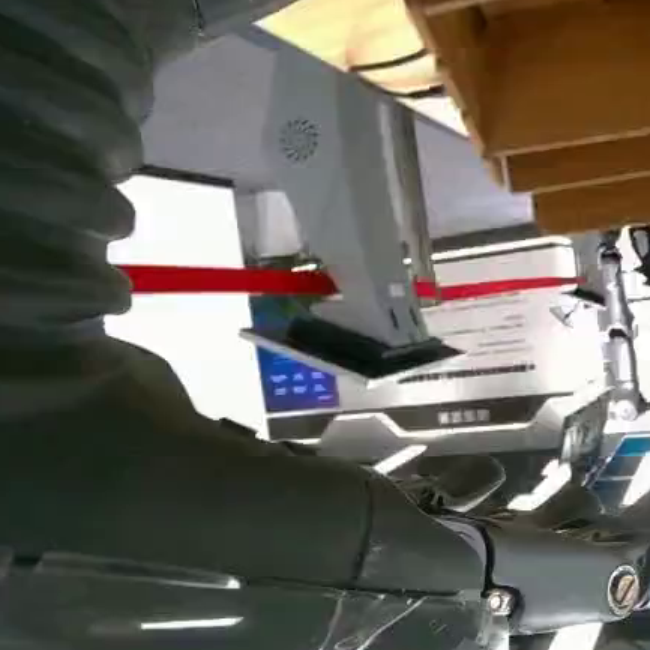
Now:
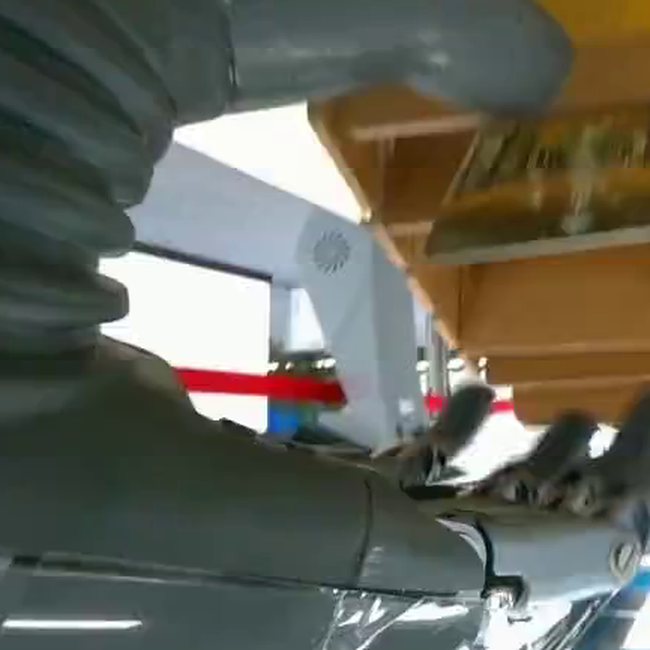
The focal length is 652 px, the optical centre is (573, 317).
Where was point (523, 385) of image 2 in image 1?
[544, 190]
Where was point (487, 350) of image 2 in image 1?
[508, 152]
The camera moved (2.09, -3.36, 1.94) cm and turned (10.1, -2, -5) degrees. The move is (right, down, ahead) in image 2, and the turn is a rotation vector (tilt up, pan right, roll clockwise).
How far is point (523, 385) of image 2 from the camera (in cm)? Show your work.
Same point in image 1: (544, 190)
Lens distortion: small
Without the rotation = (544, 190) rotated by (-10.1, 2, 5) degrees = (573, 305)
Parallax in y = 305 - 385 = -80 px
Pixels from centre = 305 - 317 = -12 px
Depth = (focal length · move down - pixels from centre · move ahead) / parallax = (652 · (-3.36) - (-12) · 1.94) / (-80) = (-2190.72 - (-23.28)) / (-80) = -2167.44 / (-80) = 27.1 cm
